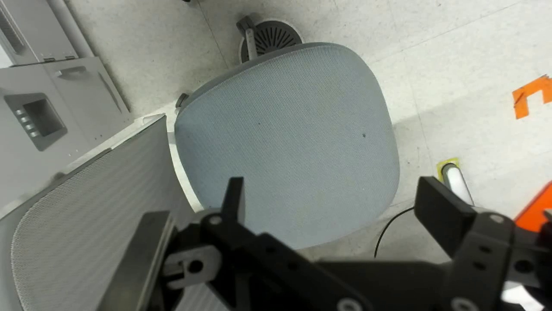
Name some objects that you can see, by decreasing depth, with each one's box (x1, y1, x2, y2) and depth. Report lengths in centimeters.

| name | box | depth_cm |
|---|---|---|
| orange object | [515, 182, 552, 232] | 134.2 |
| orange object | [512, 75, 552, 119] | 120.1 |
| gray office chair | [0, 117, 225, 311] | 36.9 |

